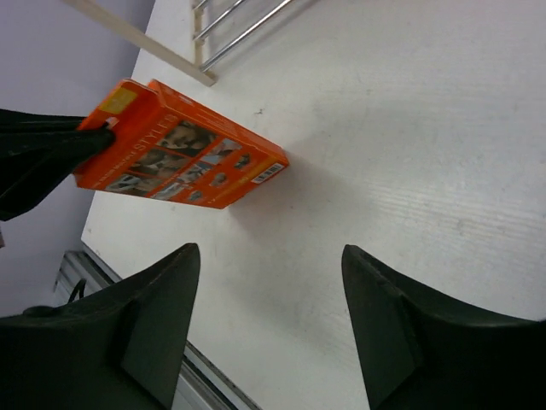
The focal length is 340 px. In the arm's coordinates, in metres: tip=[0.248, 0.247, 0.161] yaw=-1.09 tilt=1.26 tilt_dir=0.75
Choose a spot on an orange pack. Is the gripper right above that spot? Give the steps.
Orange pack: at (177, 151)
Spot straight below the gripper: (392, 272)
Error right in the picture ≈ -0.110 m
Error up in the picture ≈ 0.089 m
Picture right, in the arm's axes = (cos(yaw), sin(yaw)) = (cos(-1.09), sin(-1.09)) = (0.462, -0.887)
Picture up, in the arm's axes = (-sin(yaw), cos(yaw)) = (0.887, 0.462)
Move = error right * picture right + error up * picture up = -0.110 * (0.462, -0.887) + 0.089 * (0.887, 0.462) = (0.028, 0.139) m
Target = tip + move = (0.248, 0.247) + (0.028, 0.139) = (0.276, 0.386) m
Distance to move = sqrt(0.028^2 + 0.139^2) = 0.142 m
Lined up (within 0.02 m)? 0.142 >= 0.02, so no
